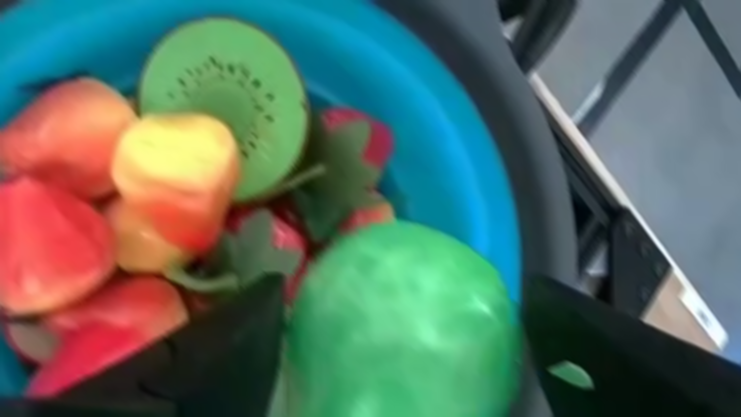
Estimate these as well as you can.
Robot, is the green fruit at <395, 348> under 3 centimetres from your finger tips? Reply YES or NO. YES.
